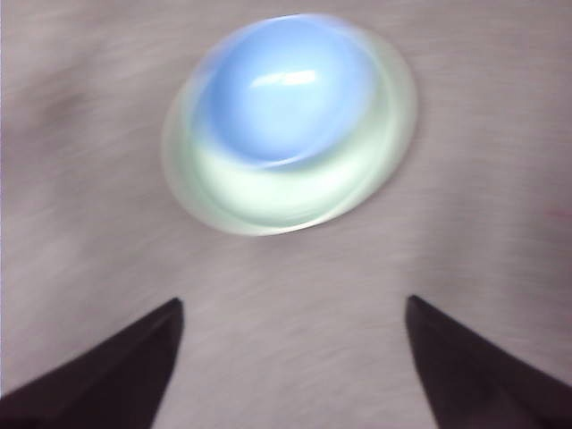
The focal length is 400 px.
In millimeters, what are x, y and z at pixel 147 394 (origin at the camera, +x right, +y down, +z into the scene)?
(-36, 45, 99)

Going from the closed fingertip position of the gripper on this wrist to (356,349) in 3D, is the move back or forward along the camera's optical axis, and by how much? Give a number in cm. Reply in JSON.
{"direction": "forward", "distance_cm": 16.7}

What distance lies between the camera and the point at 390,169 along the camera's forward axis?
32.8 centimetres

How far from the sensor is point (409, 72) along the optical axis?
35.7 cm

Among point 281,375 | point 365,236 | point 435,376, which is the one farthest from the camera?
point 365,236

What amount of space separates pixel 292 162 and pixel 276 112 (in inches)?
2.68

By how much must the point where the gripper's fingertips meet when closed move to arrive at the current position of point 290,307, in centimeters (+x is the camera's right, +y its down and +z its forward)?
(-0.3, 4.3, 18.8)

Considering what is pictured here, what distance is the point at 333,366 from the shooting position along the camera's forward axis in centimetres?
28.9

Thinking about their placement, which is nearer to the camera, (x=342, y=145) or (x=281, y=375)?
(x=281, y=375)

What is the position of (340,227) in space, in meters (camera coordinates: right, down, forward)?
(0.038, 0.011, 0.324)

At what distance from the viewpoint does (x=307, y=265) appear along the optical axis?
320 mm

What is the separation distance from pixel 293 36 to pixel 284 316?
239mm

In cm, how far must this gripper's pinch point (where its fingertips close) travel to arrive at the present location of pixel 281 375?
19.4

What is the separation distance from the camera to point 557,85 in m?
0.321

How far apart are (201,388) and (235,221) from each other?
5.12 inches

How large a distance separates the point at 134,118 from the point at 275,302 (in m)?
0.243

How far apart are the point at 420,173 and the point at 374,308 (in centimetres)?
11.3

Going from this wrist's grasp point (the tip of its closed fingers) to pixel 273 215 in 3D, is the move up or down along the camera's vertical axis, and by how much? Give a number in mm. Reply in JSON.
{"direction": "up", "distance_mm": 28}

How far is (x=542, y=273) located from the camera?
0.913ft

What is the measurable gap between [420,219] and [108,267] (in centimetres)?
27.0

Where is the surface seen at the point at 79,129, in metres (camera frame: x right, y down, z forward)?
(-0.224, -0.088, 0.424)

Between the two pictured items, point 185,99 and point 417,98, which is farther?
point 185,99

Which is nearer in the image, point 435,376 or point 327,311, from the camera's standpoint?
point 435,376

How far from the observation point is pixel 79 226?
0.383 m

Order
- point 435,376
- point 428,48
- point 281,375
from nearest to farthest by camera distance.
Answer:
point 435,376 → point 281,375 → point 428,48

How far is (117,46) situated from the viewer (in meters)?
0.454

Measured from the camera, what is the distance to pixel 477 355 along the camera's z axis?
3.38 inches
